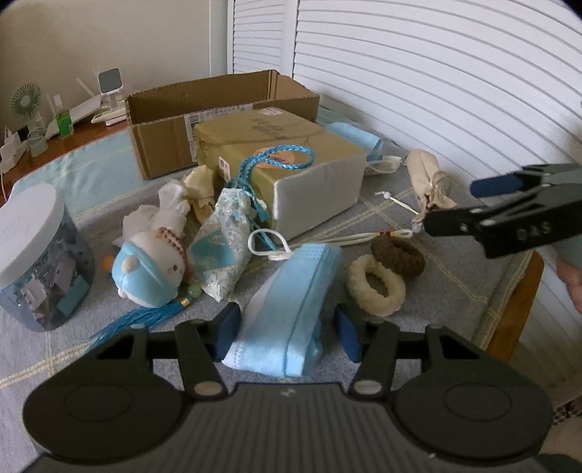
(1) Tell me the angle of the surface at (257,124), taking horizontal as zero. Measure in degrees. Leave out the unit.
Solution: 3
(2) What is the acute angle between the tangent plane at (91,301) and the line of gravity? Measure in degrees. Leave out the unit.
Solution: 90
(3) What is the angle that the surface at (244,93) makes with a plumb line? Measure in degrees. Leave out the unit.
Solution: 2
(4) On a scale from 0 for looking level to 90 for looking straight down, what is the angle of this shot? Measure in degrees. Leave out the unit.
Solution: 46
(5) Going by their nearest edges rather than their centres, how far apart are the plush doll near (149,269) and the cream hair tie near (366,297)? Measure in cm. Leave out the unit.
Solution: 10
